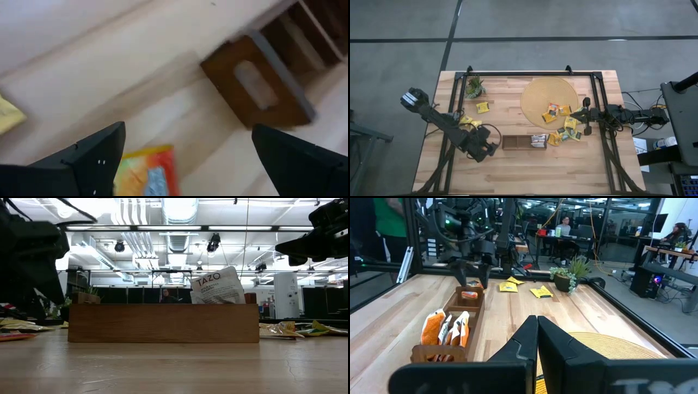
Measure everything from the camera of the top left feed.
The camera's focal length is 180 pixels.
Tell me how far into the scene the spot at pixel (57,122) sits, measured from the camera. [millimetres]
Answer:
127
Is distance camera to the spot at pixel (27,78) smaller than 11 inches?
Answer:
Yes
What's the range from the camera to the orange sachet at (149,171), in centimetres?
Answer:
13.8
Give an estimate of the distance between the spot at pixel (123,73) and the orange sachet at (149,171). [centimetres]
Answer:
8.1
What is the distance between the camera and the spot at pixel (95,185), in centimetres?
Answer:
7.3
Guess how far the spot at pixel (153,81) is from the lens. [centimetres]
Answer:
15.1
